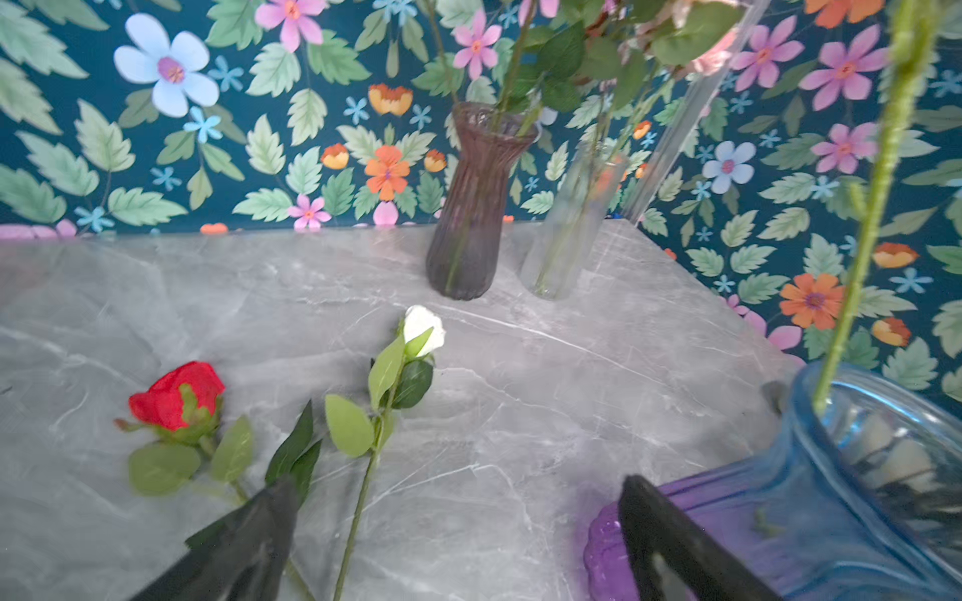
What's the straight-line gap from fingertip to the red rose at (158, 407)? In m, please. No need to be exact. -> The separation between the fingertips and the red rose at (158, 407) measures 0.29 metres.
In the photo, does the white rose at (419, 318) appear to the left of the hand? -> yes
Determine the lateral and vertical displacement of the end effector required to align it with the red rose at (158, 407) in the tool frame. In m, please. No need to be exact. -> The sideways and vertical offset from the gripper's axis to the red rose at (158, 407) is 0.23 metres left and 0.09 metres down.
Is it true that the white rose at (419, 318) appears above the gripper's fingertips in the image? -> Yes.
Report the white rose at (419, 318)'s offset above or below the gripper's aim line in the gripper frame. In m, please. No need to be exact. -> The up/down offset of the white rose at (419, 318) from the tool axis, in the end effector's frame, is 0.09 metres down.
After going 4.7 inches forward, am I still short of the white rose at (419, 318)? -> yes
